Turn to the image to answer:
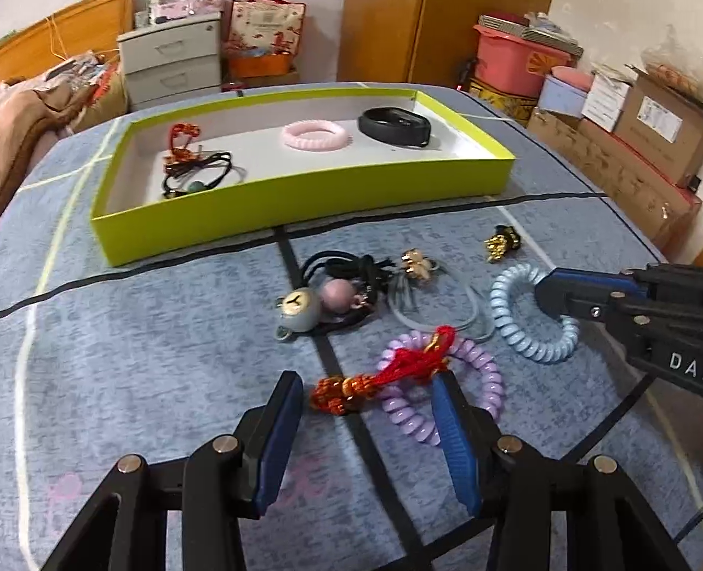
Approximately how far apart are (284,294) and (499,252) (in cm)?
12.3

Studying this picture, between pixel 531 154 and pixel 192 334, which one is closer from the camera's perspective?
pixel 192 334

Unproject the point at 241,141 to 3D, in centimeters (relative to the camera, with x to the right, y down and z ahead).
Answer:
(-9.2, -12.0, 25.2)

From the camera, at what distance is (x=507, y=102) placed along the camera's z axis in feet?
2.97

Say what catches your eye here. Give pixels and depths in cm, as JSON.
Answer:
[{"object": "pink tub", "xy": [516, 58], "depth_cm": 77.5}]

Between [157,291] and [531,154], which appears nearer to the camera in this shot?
[157,291]

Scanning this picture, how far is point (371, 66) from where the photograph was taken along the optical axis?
116.6 cm

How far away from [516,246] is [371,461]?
152 millimetres

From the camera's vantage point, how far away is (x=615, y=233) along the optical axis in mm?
228

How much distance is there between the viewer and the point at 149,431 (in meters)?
0.10

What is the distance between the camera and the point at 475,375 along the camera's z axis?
135mm

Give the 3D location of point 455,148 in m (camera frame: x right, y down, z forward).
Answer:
(0.092, -0.123, 0.273)

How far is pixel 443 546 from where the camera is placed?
0.281 ft

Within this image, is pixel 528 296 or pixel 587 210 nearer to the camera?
pixel 528 296

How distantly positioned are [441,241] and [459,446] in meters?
0.13

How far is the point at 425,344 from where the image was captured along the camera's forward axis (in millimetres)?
136

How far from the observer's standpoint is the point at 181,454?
101 millimetres

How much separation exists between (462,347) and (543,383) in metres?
0.04
